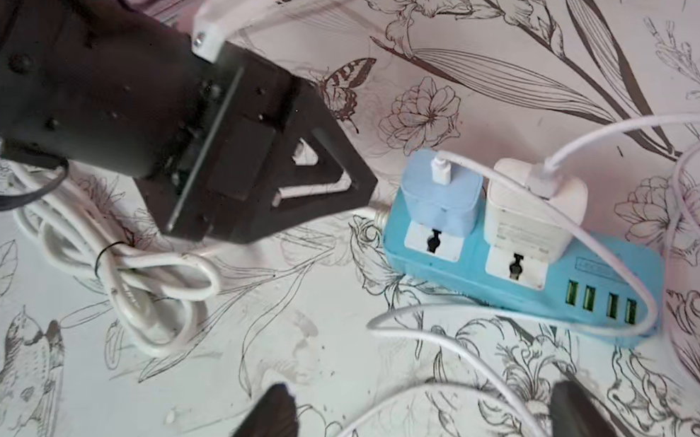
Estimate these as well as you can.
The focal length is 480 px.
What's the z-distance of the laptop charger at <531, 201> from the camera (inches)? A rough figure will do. Depth: 9 inches.
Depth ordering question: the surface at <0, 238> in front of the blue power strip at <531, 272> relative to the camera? Nope.
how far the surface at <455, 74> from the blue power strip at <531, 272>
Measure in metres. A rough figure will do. Straight line: 0.16 metres.
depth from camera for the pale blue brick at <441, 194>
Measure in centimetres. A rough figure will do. Close to 25 centimetres.
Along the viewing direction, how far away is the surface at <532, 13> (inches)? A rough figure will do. The surface at <532, 13> sits about 14 inches away.
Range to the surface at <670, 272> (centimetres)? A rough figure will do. I'd say 27 centimetres.
